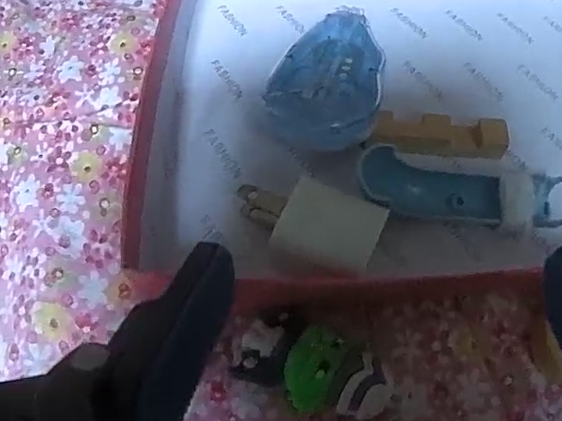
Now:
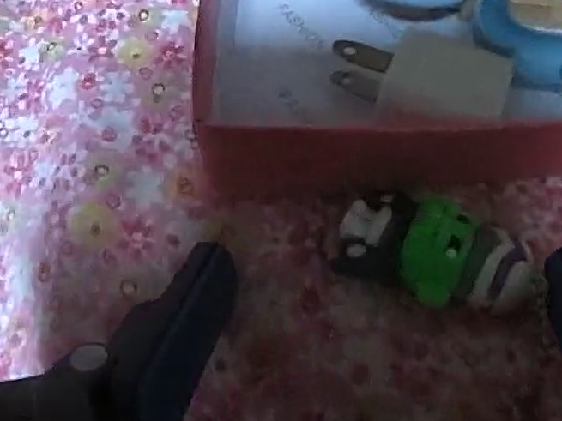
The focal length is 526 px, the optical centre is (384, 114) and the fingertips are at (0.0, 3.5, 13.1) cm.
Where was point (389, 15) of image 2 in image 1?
[301, 144]
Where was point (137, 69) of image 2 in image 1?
[88, 181]
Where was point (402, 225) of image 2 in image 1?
[289, 343]
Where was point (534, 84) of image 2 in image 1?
[418, 217]
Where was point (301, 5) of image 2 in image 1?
[225, 132]
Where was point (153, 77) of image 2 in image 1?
[100, 191]
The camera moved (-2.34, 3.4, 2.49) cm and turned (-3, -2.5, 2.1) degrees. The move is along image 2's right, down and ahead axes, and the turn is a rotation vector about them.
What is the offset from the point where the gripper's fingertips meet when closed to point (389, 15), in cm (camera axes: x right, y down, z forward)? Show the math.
Match in image 1: (301, 144)
Lens distortion: small
Corrected for the turn = (301, 144) rotated by (3, 2.5, -2.1) degrees = (325, 119)
Shift in y = 119 − 15 = 104 px
Pixels from centre = 119 − 114 = 5 px
Depth = (focal length × move down − pixels from centre × move ahead) / shift = (526 × 3.4 − 5 × 2.49) / 104 = (1788.4 − 12.45) / 104 = 1775.95 / 104 = 17.1 cm
Right of the camera = (x − centre x) × depth / focal length = (389 − 384) × 17.1 / 526 = 0.2 cm
Down from the camera = (y − centre y) × depth / focal length = (15 − 114) × 17.1 / 526 = -3.2 cm
From the fingertips = (right, down, depth) − fingertips = (0.2, -3.2, 17.1) − (0.0, 3.5, 13.1) = (0.2, -6.7, 4.0) cm
Between the fingers? no
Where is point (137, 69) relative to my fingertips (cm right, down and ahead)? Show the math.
Match in image 1: (88, 181)
Lens distortion: too large to triangulate
Depth by eye ≈ 15.1 cm
Right of the camera ≈ -7.7 cm
Down from the camera ≈ -1.4 cm
From the fingertips = (right, down, depth) − fingertips = (-7.7, -1.4, 15.1) − (0.0, 3.5, 13.1) = (-7.7, -4.9, 2.0) cm
Between the fingers? no
